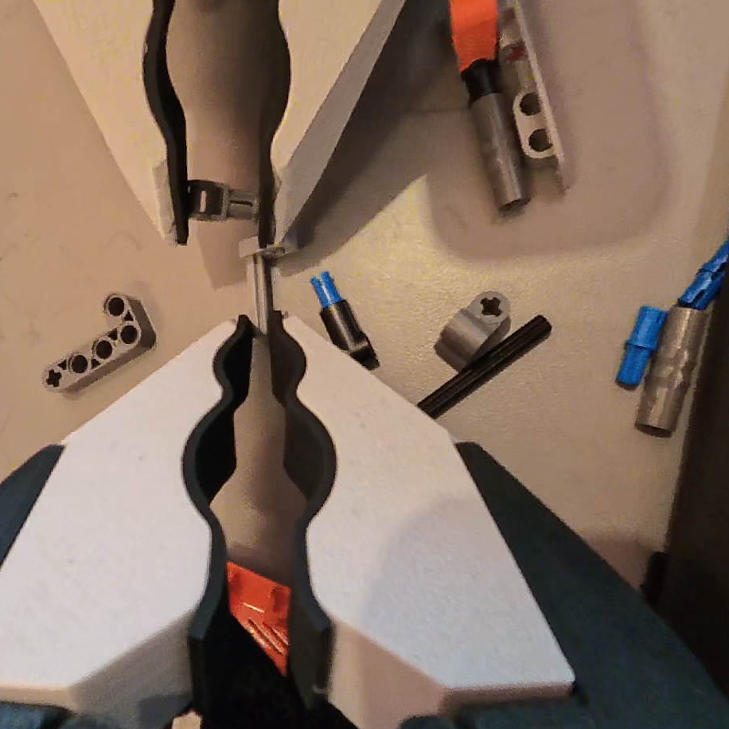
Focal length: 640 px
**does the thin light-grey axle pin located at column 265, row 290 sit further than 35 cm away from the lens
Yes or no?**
No

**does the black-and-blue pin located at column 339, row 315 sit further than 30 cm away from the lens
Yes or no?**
No

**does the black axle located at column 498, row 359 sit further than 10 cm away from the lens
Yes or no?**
Yes

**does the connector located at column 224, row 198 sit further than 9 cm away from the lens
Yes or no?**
Yes

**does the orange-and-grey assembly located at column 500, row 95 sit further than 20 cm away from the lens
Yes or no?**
No

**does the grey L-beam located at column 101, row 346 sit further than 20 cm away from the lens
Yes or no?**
No

